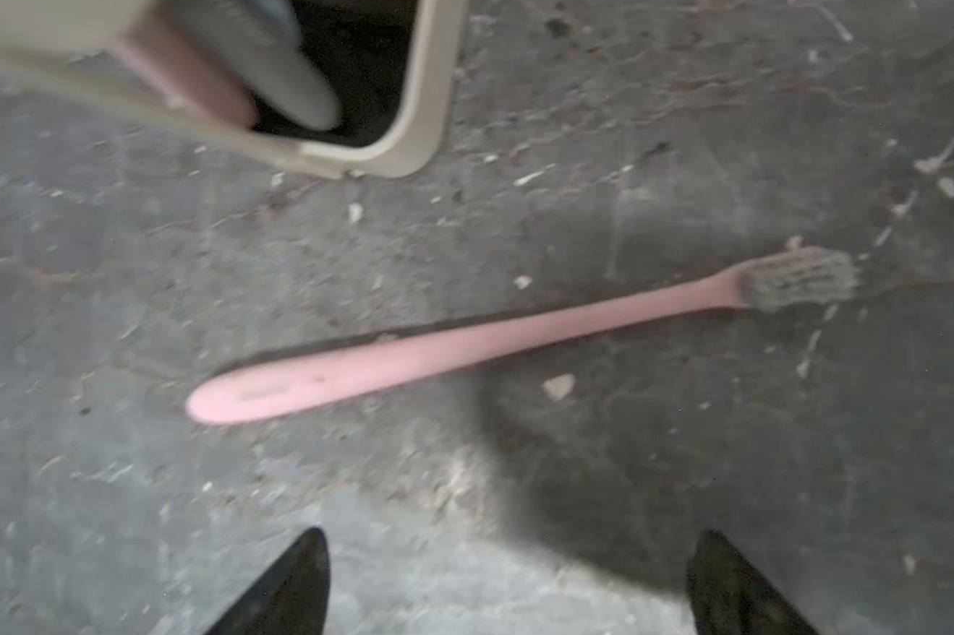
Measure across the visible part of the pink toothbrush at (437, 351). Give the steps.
True size ~ 18.7 cm
Endpoints: (186, 403), (855, 267)
Size in pixels = sqrt((855 - 186)**2 + (403 - 267)**2) = 683 px
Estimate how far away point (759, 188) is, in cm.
11.6
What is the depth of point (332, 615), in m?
0.07
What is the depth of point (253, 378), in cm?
14.3
